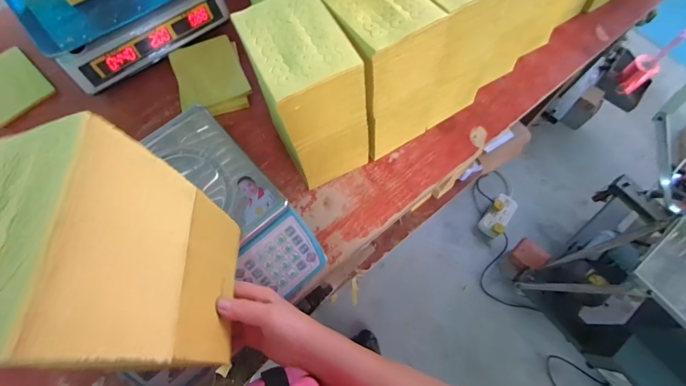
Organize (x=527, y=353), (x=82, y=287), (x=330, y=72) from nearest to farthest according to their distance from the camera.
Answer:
(x=82, y=287) → (x=330, y=72) → (x=527, y=353)

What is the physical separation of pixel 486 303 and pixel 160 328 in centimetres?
135.5

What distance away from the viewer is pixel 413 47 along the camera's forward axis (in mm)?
431

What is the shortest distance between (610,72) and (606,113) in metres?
0.178

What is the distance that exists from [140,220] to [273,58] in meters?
0.250

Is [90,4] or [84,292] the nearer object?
[84,292]

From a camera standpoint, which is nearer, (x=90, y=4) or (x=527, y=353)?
(x=90, y=4)

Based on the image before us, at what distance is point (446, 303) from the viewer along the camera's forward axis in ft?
4.449

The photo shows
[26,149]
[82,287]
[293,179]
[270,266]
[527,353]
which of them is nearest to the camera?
[82,287]

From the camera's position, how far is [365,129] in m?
0.513

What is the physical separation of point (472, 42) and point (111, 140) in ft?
1.574

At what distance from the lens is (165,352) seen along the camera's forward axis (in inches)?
10.62

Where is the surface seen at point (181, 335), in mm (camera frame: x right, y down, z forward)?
(-141, 124, 288)

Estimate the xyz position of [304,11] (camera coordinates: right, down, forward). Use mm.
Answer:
(-50, -236, 431)

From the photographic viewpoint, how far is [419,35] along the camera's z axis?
1.379 ft

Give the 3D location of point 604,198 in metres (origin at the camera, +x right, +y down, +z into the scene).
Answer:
(1.076, 0.023, 1.360)

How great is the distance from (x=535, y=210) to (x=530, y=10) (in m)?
1.309

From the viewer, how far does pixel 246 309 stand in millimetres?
362

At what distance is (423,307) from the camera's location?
1.356m

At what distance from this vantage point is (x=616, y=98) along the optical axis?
1.462 metres

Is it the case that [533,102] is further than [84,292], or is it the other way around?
[533,102]

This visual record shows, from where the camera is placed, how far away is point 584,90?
1.426 metres

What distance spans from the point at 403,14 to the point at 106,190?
387mm
